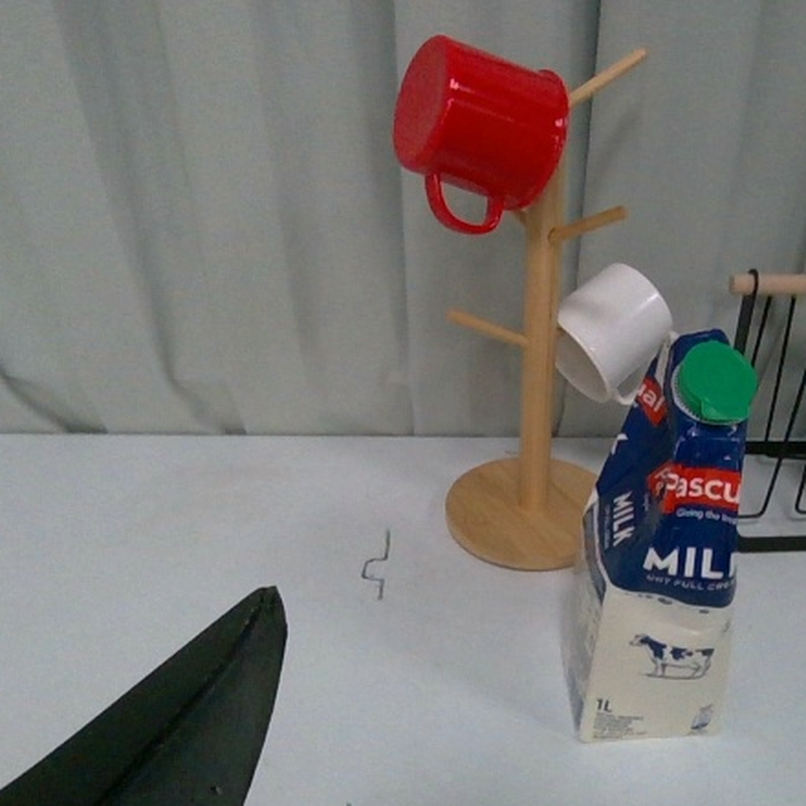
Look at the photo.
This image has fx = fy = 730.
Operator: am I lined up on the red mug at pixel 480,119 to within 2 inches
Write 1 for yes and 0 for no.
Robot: 1
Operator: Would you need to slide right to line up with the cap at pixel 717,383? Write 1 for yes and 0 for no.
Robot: 1
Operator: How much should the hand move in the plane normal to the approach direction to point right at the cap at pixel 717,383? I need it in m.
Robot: 0.074 meters right; 0.052 meters down
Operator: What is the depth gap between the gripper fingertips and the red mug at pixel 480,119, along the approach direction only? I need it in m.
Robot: 0.302 meters
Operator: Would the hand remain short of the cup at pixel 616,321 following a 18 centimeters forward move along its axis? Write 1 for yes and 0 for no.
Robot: 1
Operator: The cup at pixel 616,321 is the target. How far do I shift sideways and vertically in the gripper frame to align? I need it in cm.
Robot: 6.3 centimeters right; 9.6 centimeters down
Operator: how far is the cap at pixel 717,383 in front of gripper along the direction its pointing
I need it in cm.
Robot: 17.8 centimeters
